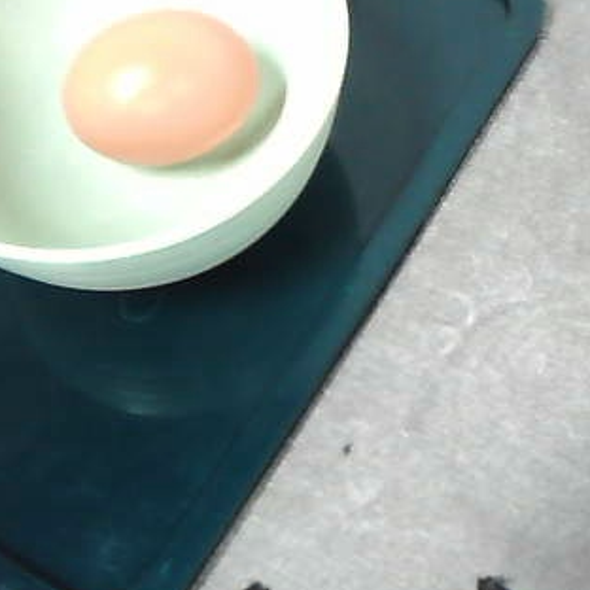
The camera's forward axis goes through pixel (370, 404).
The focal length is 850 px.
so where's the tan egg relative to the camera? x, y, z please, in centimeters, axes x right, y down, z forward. (-6.0, -9.1, 24.6)
